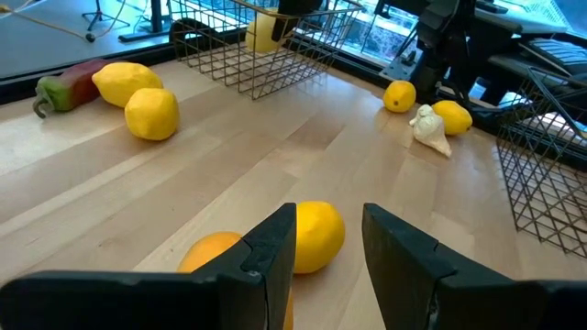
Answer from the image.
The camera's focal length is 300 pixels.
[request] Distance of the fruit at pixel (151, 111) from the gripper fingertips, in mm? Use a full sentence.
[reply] The fruit at pixel (151, 111) lies roughly 243 mm from the fingertips.
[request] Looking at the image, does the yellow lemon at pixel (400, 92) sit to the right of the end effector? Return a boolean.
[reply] True
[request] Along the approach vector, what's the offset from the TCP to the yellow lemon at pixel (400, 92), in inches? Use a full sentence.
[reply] The remaining forward travel before the fingers are even with the yellow lemon at pixel (400, 92) is 15.5 in.
